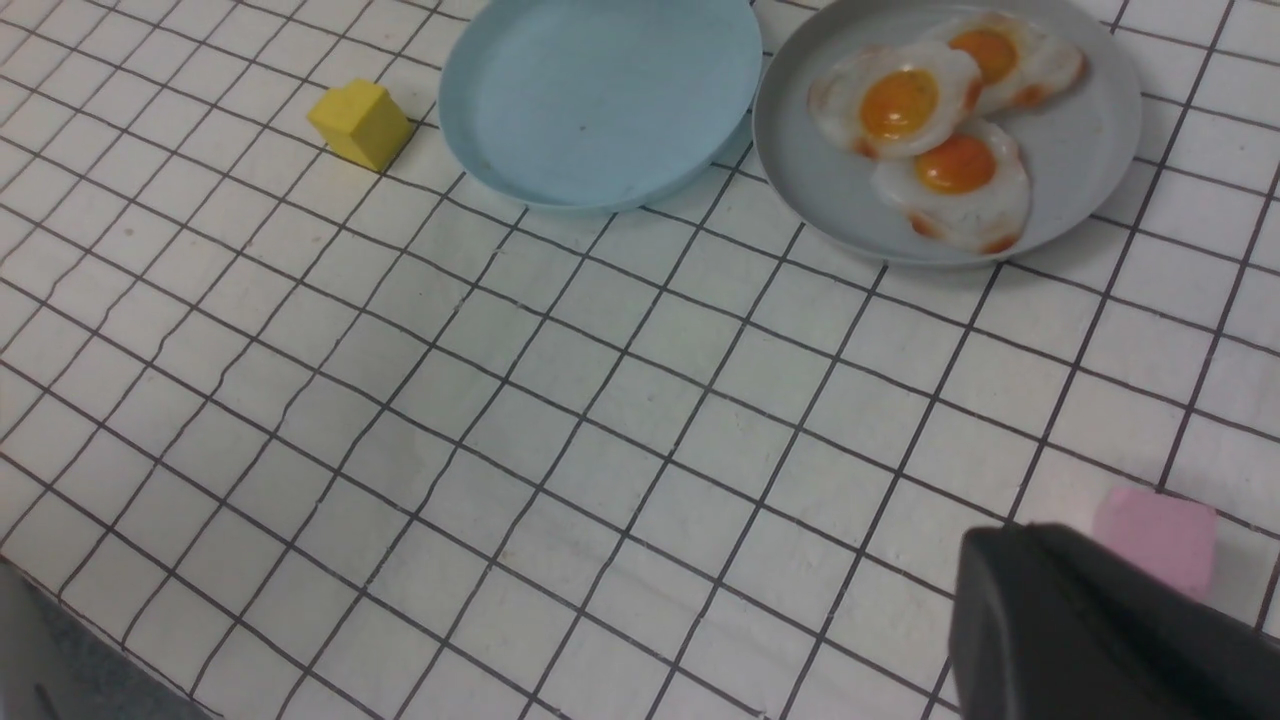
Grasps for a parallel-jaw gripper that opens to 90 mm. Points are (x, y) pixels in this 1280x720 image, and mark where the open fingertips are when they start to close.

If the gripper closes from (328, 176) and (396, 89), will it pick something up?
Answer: Yes

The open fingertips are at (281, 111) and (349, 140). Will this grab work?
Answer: No

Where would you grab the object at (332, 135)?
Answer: [[332, 169], [409, 102]]

